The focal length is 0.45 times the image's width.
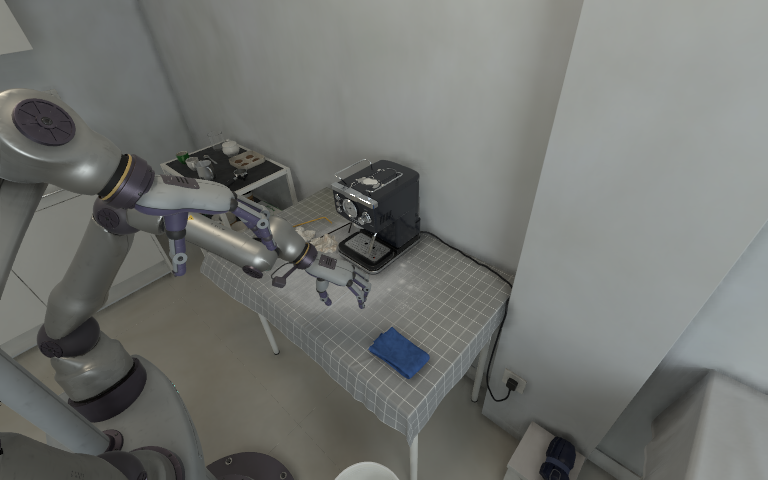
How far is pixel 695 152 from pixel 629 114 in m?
0.129

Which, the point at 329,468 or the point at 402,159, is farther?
the point at 329,468

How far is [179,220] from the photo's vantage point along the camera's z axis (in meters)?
0.483

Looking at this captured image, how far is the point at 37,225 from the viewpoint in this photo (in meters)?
1.796

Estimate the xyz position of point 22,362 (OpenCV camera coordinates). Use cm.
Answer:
(-196.6, 66.6, 196.6)

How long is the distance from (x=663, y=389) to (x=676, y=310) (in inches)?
16.92

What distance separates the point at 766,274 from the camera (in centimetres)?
77.1

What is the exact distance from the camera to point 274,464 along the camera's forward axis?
4.808ft

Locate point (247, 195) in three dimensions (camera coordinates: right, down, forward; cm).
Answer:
(-82.5, -26.9, 218.3)

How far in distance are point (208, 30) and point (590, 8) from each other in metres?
1.815

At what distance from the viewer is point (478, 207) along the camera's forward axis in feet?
3.964

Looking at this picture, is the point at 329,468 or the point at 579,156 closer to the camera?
the point at 579,156

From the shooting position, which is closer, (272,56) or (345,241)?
(345,241)

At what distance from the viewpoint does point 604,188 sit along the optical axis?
787 millimetres

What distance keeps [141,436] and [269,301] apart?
0.493 m

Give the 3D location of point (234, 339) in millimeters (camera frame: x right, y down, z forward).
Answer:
(-832, 554, 2012)

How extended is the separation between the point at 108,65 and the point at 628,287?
288.7 centimetres

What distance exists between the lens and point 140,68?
233.1 centimetres

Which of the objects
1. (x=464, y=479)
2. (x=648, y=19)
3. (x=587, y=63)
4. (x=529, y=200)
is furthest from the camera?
(x=464, y=479)

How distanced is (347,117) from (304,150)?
415 mm

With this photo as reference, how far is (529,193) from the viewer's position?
105.4 centimetres

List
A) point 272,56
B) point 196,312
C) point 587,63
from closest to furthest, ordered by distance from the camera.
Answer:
1. point 587,63
2. point 272,56
3. point 196,312

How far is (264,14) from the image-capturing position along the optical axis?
1.455m
